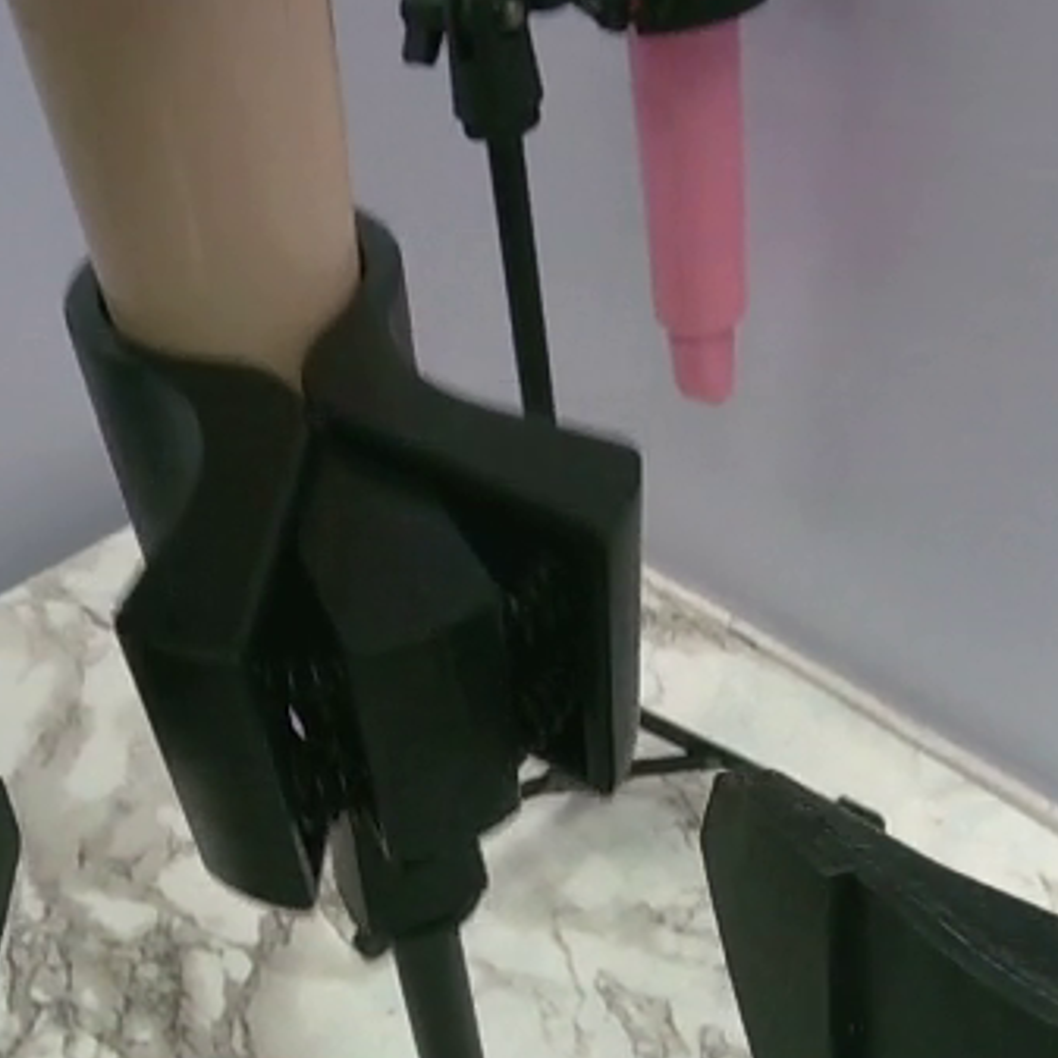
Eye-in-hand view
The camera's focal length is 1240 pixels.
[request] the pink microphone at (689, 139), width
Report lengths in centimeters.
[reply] 3.0 centimeters
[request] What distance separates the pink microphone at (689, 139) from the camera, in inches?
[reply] 14.9 inches
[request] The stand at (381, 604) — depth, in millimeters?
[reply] 114 millimeters
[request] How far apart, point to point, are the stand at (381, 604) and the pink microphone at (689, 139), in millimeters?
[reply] 316 millimeters
